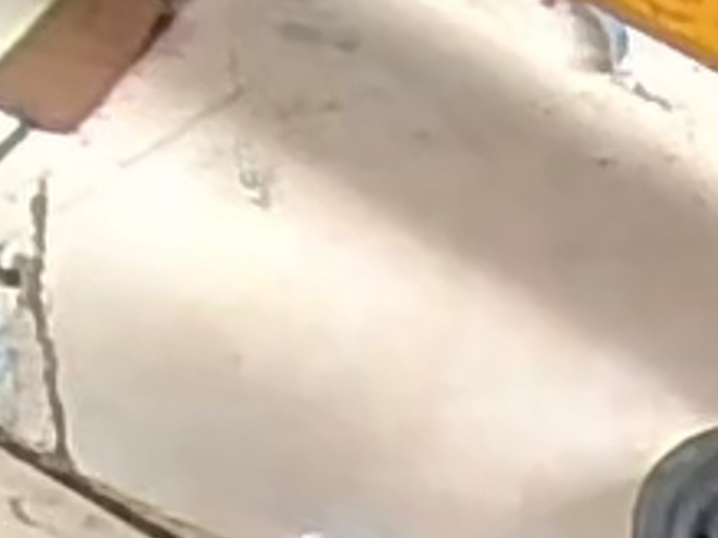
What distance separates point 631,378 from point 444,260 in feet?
0.294

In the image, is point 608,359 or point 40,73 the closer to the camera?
point 608,359

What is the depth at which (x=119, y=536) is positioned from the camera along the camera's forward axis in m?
0.673

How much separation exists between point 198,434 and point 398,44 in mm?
210

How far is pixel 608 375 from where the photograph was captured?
0.704 m

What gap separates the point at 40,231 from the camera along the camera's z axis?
0.760 metres

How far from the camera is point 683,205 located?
755mm

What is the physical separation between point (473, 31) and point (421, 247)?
12.2 cm

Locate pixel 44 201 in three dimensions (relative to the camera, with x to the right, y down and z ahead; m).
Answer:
(-0.126, -0.027, 0.767)

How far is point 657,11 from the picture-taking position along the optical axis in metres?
0.666

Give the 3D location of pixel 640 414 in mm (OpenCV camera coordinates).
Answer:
(105, 54, 691)

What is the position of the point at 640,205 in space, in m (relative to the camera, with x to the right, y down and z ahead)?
(0.114, -0.026, 0.754)

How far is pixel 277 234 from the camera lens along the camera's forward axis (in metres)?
0.749

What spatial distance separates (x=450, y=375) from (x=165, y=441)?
10.9cm

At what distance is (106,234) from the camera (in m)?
0.756

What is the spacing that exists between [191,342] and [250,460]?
58 mm

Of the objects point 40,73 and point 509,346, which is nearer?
point 509,346

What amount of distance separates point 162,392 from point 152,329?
28 mm

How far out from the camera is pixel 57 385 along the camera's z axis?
715 millimetres

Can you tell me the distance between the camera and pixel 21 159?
776 mm
